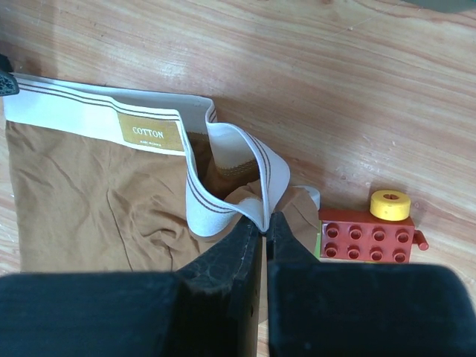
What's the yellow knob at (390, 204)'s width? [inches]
about 1.0 inches
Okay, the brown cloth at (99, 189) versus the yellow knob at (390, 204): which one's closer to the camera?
the yellow knob
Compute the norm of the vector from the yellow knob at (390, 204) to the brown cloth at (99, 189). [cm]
about 23.4 centimeters
